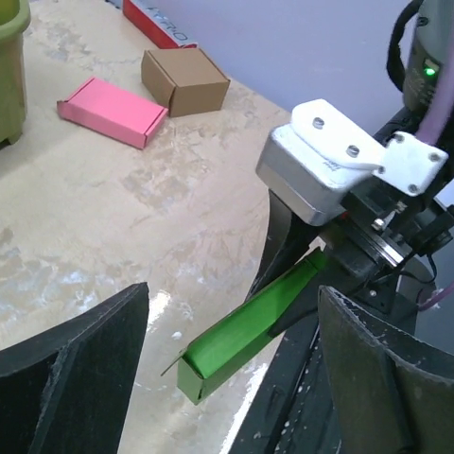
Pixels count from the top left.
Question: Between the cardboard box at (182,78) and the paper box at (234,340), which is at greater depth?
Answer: cardboard box

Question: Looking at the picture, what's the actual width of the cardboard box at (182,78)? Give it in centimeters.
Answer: 14.8

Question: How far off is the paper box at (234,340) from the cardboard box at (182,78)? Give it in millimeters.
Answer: 485

